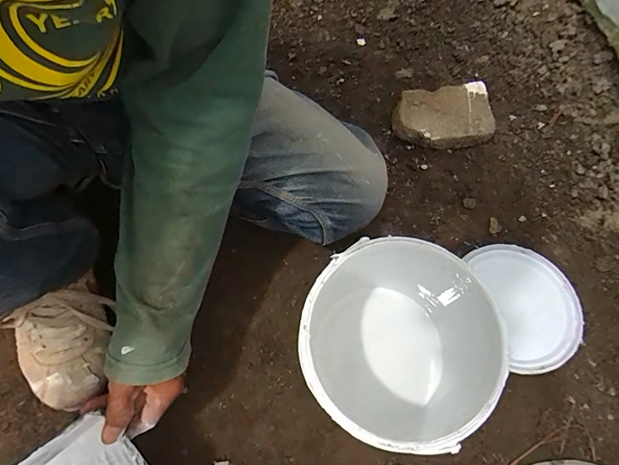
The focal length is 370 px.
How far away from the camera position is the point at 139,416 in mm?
389

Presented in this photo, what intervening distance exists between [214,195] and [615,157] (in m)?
0.646

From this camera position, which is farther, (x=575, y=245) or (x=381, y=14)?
(x=381, y=14)

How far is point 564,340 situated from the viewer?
0.478 m

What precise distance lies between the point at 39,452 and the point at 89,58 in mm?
363

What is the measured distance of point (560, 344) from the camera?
0.476m

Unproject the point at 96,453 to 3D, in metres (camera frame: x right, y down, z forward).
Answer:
(-0.215, 0.224, 0.389)

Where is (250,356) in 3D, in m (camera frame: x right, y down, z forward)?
(-0.078, 0.164, 0.500)

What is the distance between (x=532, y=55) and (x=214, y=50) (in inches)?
25.48

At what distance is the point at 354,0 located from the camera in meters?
0.751

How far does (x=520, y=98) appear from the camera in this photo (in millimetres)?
648

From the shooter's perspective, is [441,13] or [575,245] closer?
[575,245]

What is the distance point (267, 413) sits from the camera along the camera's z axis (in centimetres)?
47.4

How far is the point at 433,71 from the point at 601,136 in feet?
0.992

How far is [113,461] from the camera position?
1.273 ft

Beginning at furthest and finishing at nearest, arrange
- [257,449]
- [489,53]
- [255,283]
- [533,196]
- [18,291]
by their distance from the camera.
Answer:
[489,53] → [533,196] → [255,283] → [257,449] → [18,291]

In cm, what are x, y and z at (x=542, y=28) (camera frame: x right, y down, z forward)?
(43.8, -38.2, 68.1)

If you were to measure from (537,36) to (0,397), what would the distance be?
99.2 centimetres

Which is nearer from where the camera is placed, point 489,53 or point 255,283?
point 255,283

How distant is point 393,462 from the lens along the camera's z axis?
1.450ft

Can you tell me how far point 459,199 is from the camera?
0.584m

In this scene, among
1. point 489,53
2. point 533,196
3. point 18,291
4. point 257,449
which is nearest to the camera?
point 18,291

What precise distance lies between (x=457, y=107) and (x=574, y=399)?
1.470 feet
